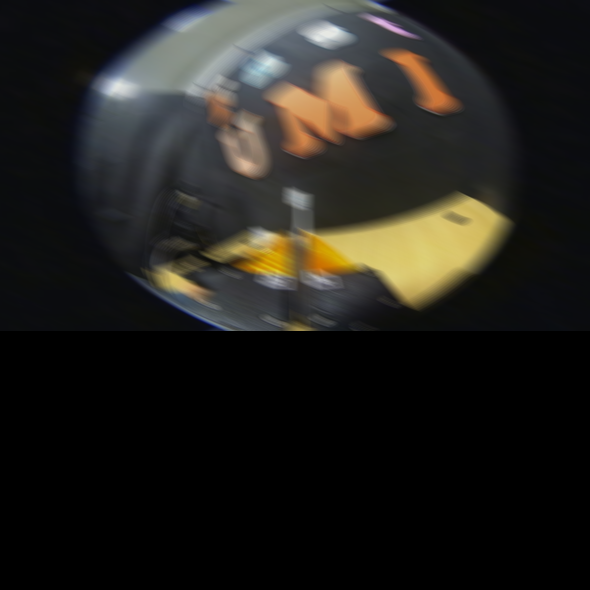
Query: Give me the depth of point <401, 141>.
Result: The depth is 34.7 cm.
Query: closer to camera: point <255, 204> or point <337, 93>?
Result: Should be point <337, 93>.
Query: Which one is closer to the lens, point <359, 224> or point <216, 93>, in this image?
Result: Closer: point <359, 224>
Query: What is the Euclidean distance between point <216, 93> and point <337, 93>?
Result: Just about 84.5 cm.
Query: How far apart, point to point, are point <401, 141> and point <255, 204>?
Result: I'd say 68.2 cm.
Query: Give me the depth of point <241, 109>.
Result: About 64.9 cm from the camera.
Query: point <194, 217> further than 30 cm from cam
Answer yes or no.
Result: Yes.
